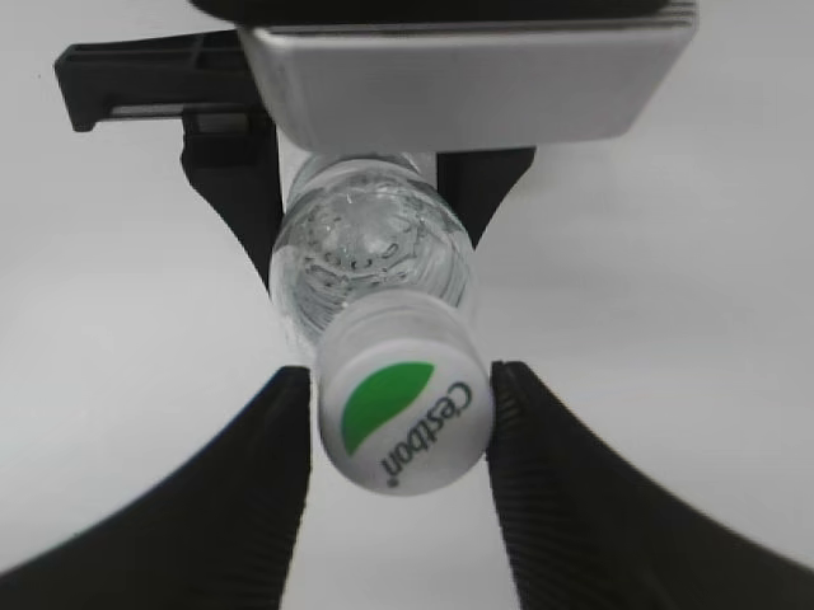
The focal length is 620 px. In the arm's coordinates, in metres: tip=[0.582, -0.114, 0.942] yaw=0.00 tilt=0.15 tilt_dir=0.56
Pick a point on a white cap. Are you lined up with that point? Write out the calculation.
White cap: at (405, 390)
Going straight down, the gripper lands at: (404, 413)
Offset right in the image ≈ -0.002 m
Offset up in the image ≈ 0.013 m
Image right, in the arm's axes = (cos(yaw), sin(yaw)) = (cos(0.00), sin(0.00)) = (1.000, 0.000)
Image up, in the arm's axes = (-sin(yaw), cos(yaw)) = (0.000, 1.000)
Move = offset right × image right + offset up × image up = -0.002 × (1.000, 0.000) + 0.013 × (0.000, 1.000) = (-0.002, 0.013) m
New position = tip + move = (0.582, -0.114) + (-0.002, 0.013) = (0.580, -0.101) m
Distance to move = √((-0.002)² + 0.013²) = 0.013 m
Lined up (within 0.02 m)? 0.013 < 0.02, so yes
